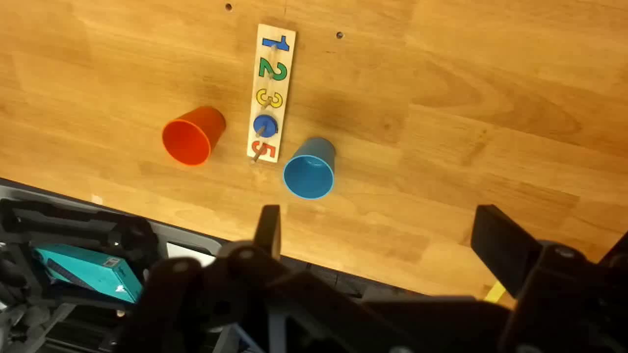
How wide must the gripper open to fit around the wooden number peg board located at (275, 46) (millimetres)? It measures about 55 mm.
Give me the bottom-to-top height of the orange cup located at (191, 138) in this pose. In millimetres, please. Its top is 84 mm up.
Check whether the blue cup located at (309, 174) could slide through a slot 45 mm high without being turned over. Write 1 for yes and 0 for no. 0
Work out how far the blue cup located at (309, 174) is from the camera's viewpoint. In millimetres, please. About 594 mm.
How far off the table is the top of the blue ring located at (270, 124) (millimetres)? It reaches 25 mm.
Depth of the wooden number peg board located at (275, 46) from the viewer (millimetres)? Around 509 mm.
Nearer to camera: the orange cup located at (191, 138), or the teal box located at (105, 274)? Should be the orange cup.
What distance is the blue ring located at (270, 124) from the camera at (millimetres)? About 565 mm from the camera.
